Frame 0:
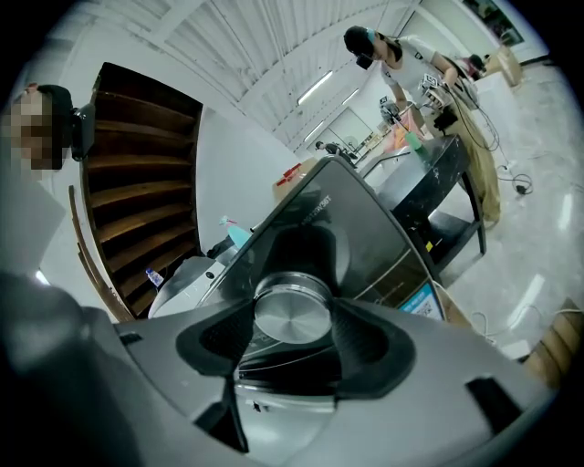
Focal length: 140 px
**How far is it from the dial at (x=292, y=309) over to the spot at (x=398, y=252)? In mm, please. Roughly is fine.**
89

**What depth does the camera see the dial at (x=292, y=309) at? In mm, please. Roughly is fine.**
87

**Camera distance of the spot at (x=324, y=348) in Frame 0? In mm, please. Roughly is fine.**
122

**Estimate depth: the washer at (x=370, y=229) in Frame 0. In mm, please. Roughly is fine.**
89

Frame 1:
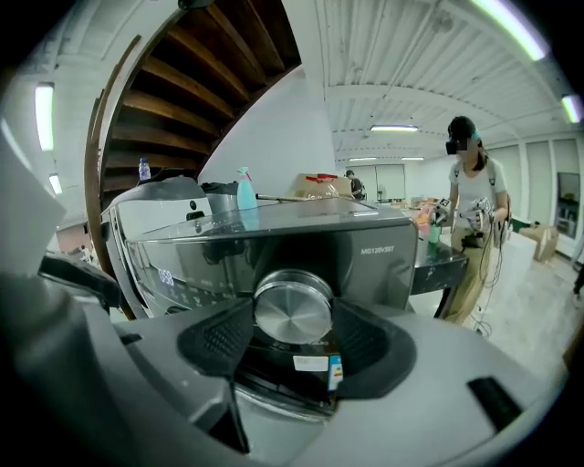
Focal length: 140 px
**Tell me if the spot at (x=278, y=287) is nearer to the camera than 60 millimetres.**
No

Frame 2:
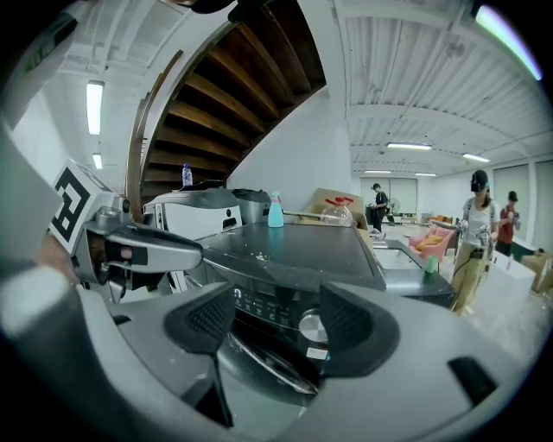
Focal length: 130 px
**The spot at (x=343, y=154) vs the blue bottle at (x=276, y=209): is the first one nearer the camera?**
No

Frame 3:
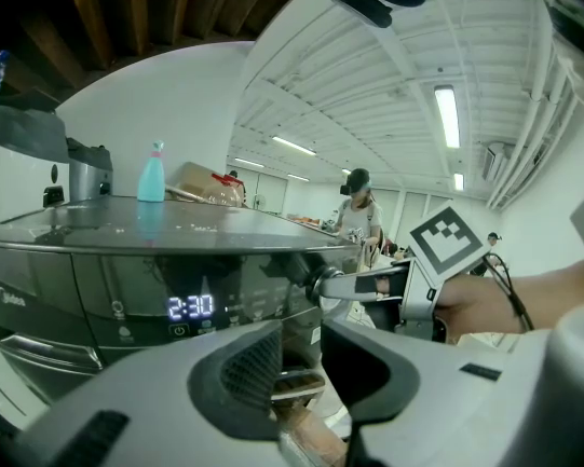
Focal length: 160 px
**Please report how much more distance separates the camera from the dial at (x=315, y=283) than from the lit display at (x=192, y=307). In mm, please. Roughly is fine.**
89

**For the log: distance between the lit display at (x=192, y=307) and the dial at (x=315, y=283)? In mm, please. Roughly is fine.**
151

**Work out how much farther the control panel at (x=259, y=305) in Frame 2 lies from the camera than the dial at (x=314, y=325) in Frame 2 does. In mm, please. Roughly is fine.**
58

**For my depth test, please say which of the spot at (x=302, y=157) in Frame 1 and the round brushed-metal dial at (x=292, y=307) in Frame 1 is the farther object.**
spot at (x=302, y=157) in Frame 1

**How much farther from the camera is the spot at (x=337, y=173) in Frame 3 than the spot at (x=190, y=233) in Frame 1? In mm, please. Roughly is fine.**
4907

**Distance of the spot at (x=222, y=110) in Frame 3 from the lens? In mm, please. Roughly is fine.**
1322

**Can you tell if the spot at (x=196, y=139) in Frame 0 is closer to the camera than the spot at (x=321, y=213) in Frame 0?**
No

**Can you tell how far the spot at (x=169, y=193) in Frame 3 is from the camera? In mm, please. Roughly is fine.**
687

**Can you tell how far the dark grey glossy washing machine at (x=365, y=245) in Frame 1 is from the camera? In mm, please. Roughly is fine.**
92

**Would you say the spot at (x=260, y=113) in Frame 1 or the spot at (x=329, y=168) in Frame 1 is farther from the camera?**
spot at (x=329, y=168) in Frame 1

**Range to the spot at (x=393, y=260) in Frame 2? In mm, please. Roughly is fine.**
786

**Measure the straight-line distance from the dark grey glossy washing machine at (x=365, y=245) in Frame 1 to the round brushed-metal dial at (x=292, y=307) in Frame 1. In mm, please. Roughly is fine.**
67

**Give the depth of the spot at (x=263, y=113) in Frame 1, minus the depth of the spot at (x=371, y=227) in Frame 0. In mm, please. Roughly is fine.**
1241

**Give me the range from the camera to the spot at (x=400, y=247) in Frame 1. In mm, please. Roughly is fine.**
88

